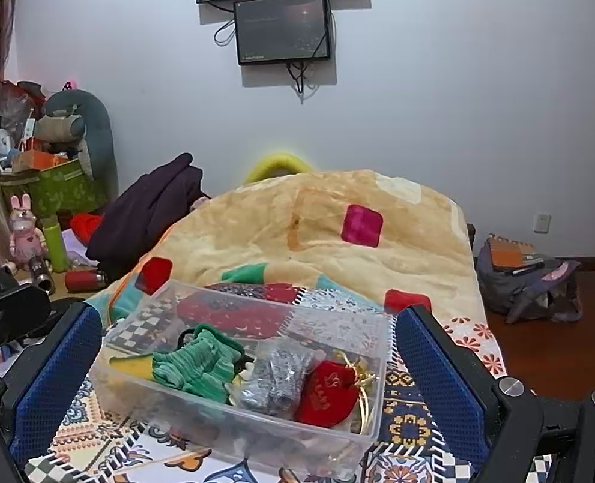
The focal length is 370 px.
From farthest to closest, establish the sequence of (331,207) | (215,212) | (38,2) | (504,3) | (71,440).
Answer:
(38,2) > (504,3) > (215,212) > (331,207) > (71,440)

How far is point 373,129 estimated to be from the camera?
1.53 meters

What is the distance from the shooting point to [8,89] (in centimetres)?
151.3

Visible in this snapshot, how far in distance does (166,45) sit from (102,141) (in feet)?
1.94

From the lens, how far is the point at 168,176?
106.3cm

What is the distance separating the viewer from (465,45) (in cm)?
129.2

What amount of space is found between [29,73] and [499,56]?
8.458ft

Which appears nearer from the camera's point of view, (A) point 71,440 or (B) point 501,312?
(A) point 71,440

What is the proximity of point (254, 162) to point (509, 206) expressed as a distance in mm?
1235

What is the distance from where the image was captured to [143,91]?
5.350 feet

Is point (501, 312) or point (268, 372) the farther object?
point (501, 312)

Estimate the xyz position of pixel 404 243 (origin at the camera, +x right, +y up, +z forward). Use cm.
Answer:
(23.7, -0.7, 79.5)

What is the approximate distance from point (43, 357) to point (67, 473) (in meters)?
0.28

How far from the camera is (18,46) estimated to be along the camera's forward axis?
1.61m

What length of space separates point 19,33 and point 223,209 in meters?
2.07

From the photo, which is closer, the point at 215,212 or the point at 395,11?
the point at 215,212

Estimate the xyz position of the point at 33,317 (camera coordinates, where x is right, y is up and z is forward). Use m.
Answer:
(-0.100, -0.032, 0.115)

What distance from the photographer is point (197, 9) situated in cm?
141.6

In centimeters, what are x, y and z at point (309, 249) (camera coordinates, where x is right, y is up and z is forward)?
(2.5, -1.6, 77.1)

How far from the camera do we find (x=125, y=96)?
1.65m

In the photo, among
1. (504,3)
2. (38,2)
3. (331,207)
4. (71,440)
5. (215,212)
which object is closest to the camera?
(71,440)

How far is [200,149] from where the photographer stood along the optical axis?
5.617 ft

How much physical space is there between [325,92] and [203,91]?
0.57 metres
